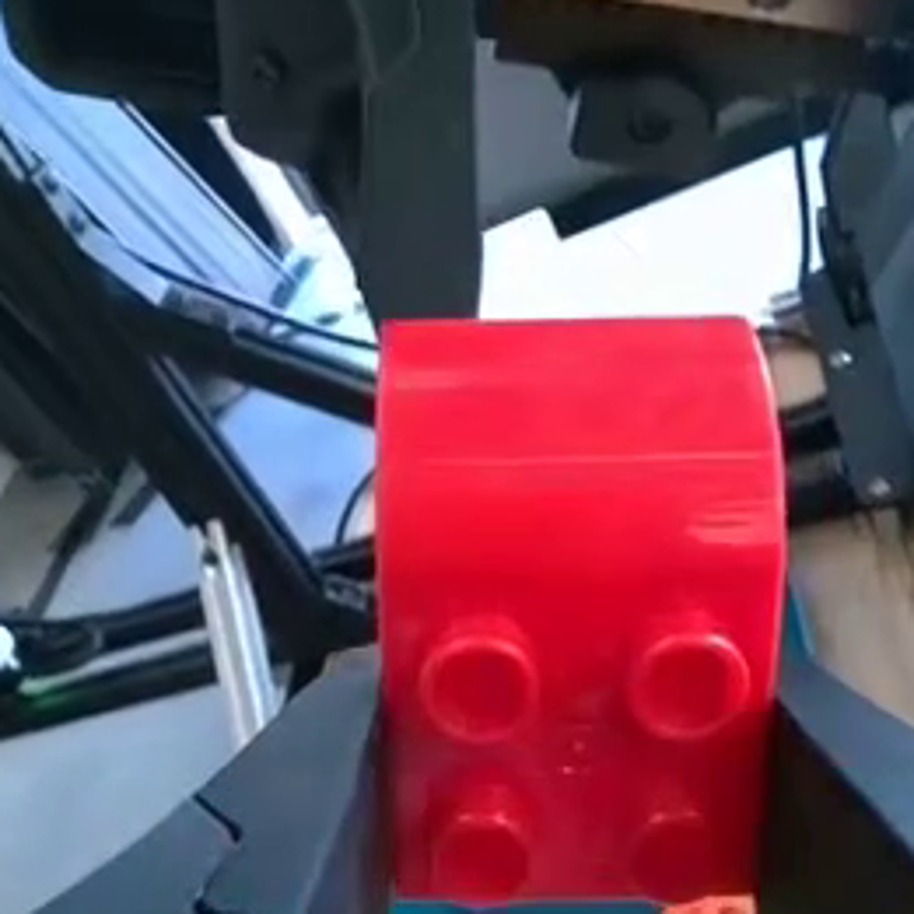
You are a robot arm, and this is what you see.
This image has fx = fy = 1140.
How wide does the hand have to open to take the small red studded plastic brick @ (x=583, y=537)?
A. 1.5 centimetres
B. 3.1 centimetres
B

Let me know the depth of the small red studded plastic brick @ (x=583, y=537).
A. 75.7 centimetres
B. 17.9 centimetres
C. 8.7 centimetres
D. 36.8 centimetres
C

